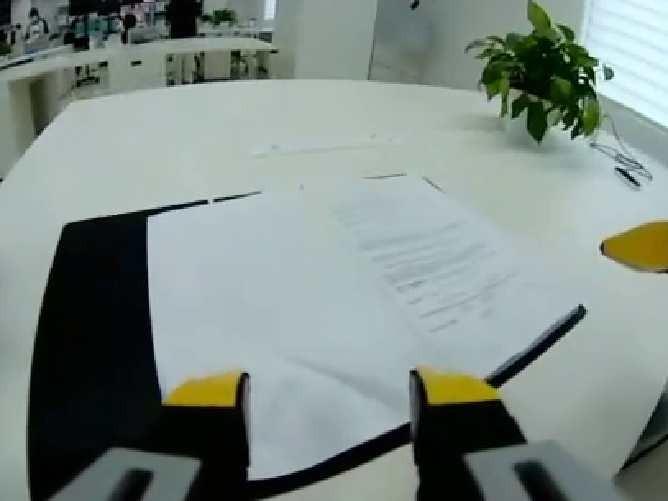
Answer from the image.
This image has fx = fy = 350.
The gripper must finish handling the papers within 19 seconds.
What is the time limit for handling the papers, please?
19 seconds
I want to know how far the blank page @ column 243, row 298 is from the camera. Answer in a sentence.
It's roughly 26.7 cm from the lens.
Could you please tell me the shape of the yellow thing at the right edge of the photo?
Rounded, tapering to the left
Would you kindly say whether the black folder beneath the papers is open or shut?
It is open.
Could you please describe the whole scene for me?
White papers, some with printed text, lie on a black folder on a large white table. A green leafy plant stands near the window blinds at the upper right, and an office area with people is blurred in the background. Two yellow-and-black gripper fingers reach in from the bottom.
